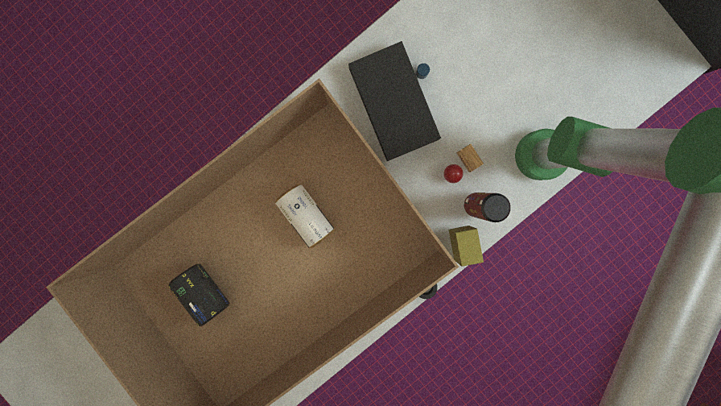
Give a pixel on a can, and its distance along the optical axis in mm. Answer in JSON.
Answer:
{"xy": [199, 294], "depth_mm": 777}

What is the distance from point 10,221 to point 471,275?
1967 millimetres

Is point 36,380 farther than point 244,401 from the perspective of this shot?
Yes

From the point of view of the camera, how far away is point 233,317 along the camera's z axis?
849 mm

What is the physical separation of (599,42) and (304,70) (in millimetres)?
1102

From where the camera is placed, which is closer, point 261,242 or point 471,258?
point 471,258

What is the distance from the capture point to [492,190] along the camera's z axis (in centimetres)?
83.1

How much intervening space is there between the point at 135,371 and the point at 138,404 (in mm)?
62

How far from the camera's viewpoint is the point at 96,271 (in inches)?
31.13

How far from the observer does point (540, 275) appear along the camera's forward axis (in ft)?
5.331

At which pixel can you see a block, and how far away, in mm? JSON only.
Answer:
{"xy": [470, 158], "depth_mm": 813}

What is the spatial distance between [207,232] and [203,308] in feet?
0.535

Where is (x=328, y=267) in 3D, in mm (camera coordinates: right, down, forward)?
(-68, 138, 841)

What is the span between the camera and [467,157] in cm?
81.3

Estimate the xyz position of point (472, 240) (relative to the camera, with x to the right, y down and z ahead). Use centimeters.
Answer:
(22.1, 7.4, 76.8)

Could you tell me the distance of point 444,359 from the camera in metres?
1.646

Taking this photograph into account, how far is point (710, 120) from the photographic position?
0.359m

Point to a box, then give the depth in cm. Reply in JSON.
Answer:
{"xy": [394, 101], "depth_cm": 78.9}

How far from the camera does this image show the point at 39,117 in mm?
1641
